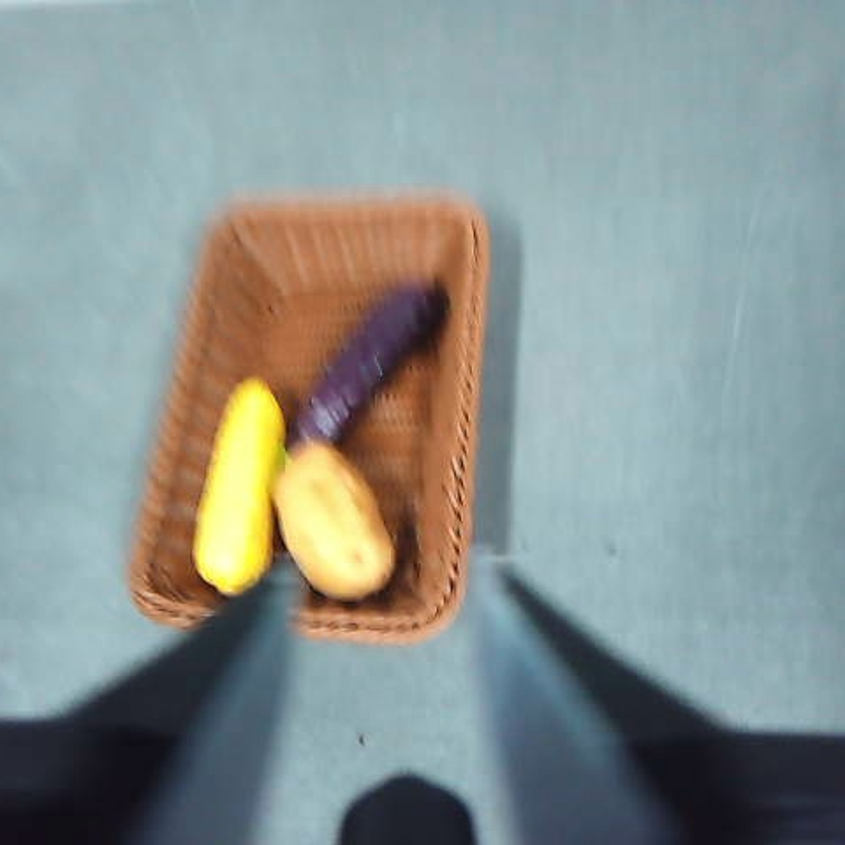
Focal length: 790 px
| width (the dark purple eggplant near x=412, y=308) | 33mm |
| the dark purple eggplant near x=412, y=308 end-to-end length | 137mm |
| the dark purple eggplant near x=412, y=308 z-depth | 514mm |
| the yellow corn cob near x=233, y=541 z distance from camera | 460mm |
